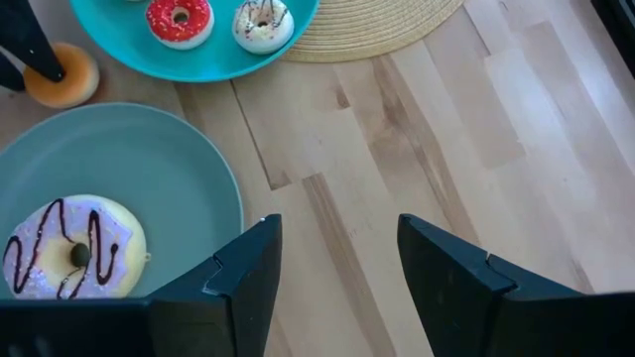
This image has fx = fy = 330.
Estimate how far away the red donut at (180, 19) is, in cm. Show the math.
True span ≈ 4.8 cm
Opposite edges: (149, 24), (212, 24)
Apparent span = 212 - 149 = 63 px
Distance = focal length · true span / apparent span = 330 · 4.8 / 63 = 25.1 cm
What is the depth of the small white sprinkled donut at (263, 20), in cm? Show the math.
True span ≈ 4.7 cm
Opposite edges: (233, 27), (293, 27)
Apparent span = 293 - 233 = 60 px
Distance = focal length · true span / apparent span = 330 · 4.7 / 60 = 25.9 cm
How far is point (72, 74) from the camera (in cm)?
24.1
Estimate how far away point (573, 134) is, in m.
0.292
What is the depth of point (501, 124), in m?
0.287
